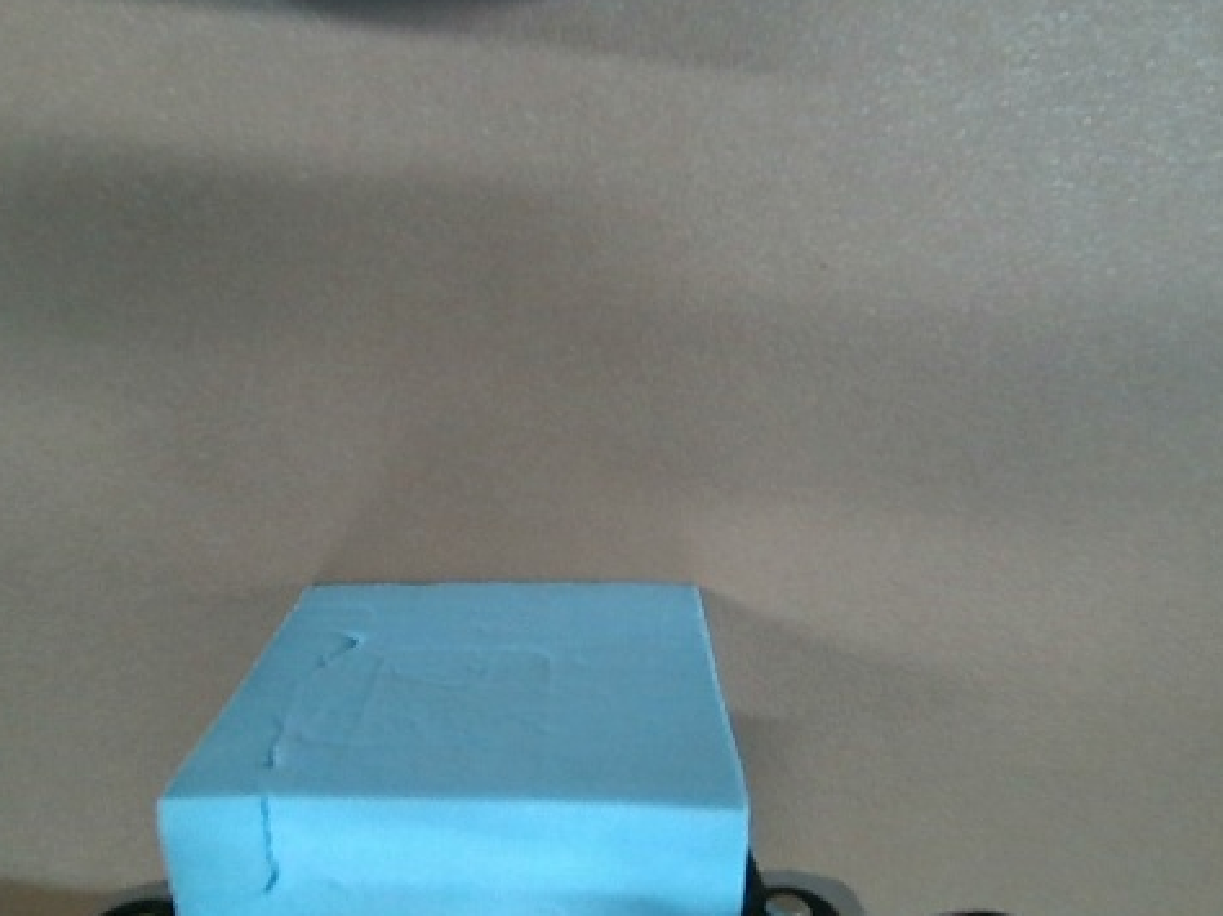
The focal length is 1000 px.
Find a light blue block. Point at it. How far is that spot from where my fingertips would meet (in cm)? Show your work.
Where the fingertips would meet: pixel (490, 814), depth ≈ 16.4 cm
Light blue block: pixel (501, 762), depth ≈ 10.5 cm
Ahead = object depth - fingertip depth = 10.5 - 16.4 = -5.9 cm
Right of the fingertips ≈ 0.5 cm
Down from the fingertips ≈ -2.7 cm
Total distance = √(ahead² + right² + down²) = √((-5.9)² + 0.5² + (-2.7)²) = 6.5 cm
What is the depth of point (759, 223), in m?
0.141
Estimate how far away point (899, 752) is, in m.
0.162
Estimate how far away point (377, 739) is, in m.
0.110
